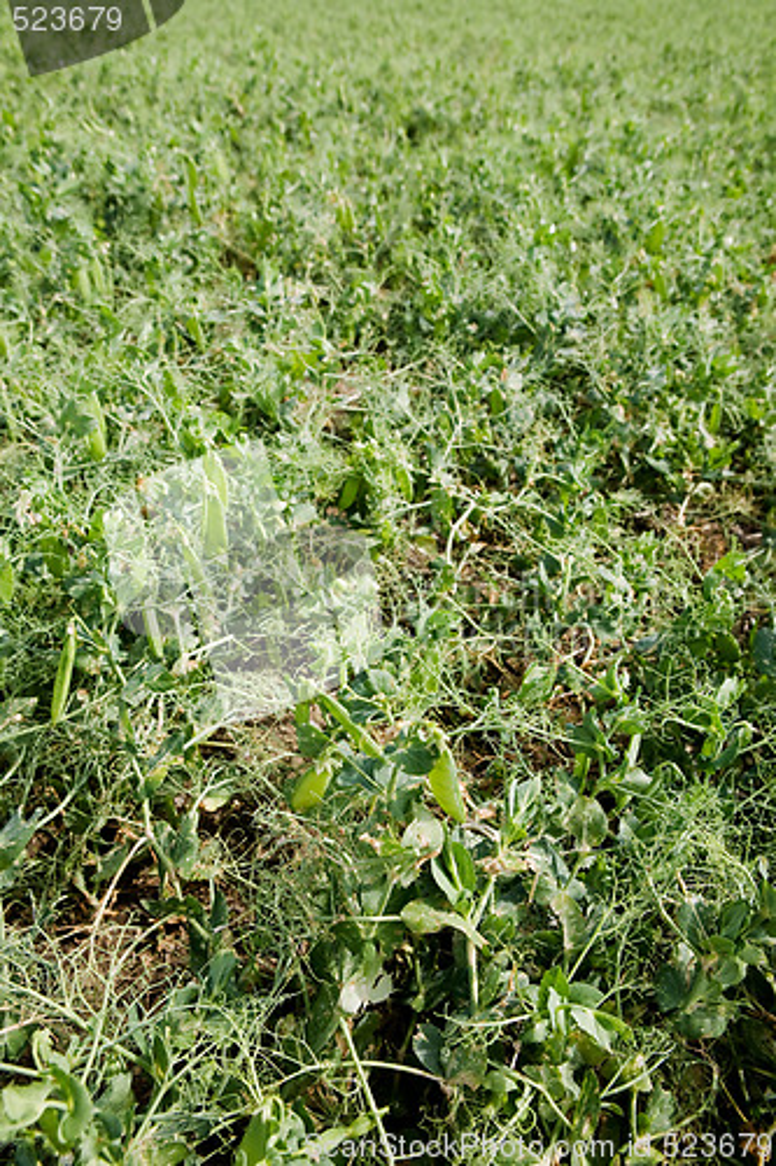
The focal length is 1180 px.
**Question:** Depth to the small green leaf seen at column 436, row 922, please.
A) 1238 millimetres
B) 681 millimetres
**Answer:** B

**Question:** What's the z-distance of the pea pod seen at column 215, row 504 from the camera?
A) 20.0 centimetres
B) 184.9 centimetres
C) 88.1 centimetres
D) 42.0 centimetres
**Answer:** C

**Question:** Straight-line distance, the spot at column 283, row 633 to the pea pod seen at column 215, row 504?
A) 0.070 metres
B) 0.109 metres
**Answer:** B

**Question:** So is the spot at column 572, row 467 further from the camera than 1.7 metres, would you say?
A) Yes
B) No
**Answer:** B

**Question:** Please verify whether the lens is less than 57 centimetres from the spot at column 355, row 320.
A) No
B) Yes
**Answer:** A

